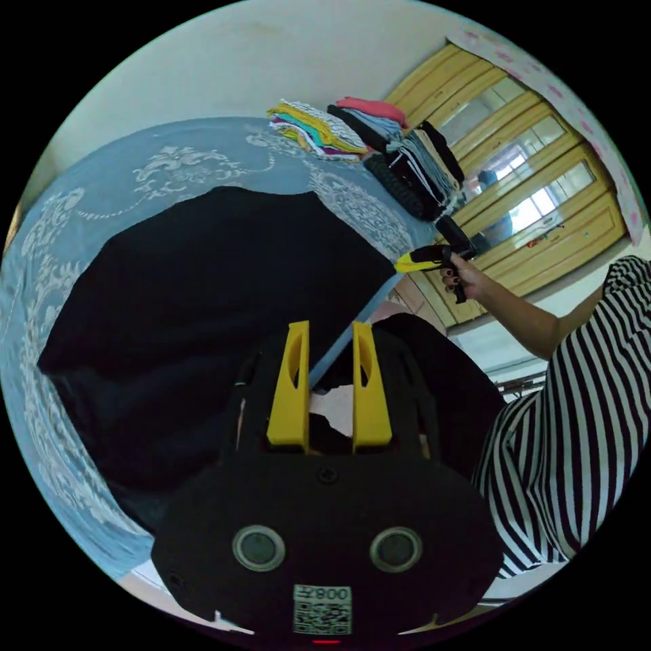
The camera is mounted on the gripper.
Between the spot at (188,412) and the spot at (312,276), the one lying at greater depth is the spot at (312,276).
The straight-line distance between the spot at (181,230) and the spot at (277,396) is 11.5 in.
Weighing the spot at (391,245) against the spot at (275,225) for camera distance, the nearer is the spot at (275,225).
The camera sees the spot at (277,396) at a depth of 3.0 in.
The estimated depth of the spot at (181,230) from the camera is 8.1 in.
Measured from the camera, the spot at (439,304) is 58.7 in away.
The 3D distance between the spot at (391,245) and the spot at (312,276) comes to 12.1 in.
